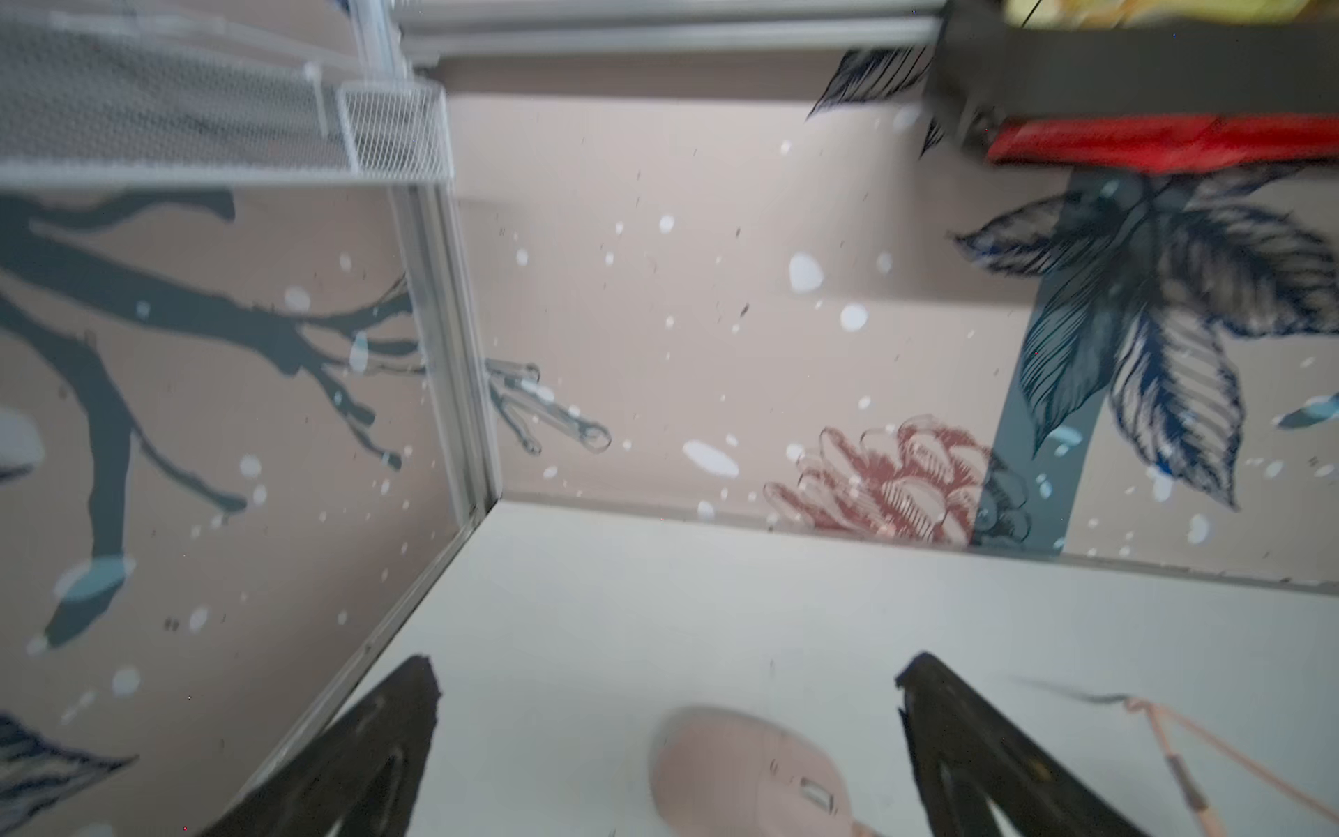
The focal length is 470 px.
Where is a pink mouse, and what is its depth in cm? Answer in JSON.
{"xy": [754, 775], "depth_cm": 25.5}
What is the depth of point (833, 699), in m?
0.330
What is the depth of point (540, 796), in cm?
27.6
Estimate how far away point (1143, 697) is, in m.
0.333
